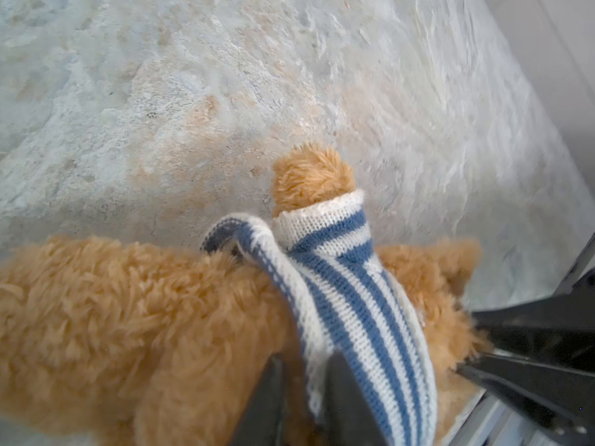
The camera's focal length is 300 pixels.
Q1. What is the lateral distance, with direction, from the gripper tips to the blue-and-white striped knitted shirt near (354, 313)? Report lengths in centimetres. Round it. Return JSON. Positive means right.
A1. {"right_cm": 2}

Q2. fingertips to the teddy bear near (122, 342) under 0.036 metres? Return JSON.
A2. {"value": false}

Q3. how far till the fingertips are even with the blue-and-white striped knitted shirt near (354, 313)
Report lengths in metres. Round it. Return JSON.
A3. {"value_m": 0.01}

